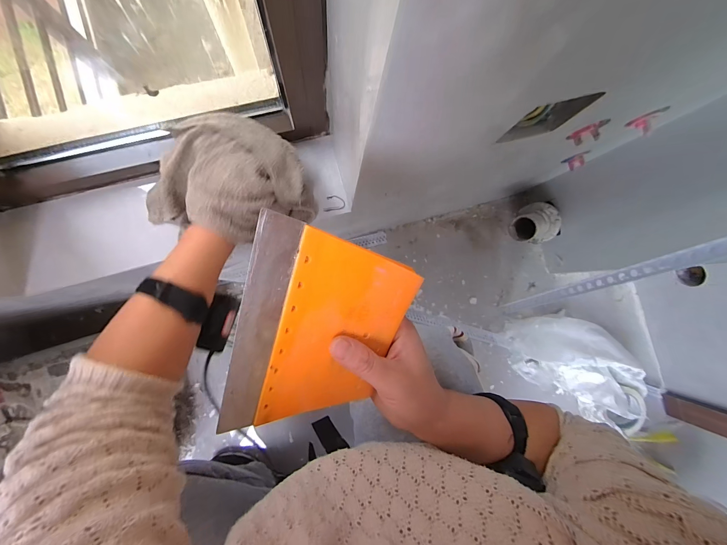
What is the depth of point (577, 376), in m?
0.70
